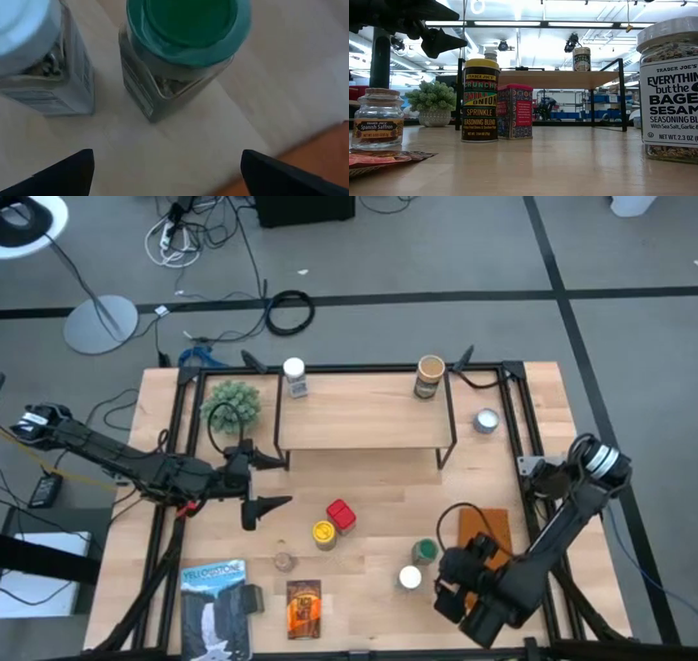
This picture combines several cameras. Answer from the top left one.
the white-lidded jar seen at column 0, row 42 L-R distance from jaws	left by 6 cm
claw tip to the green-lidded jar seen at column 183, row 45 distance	6 cm
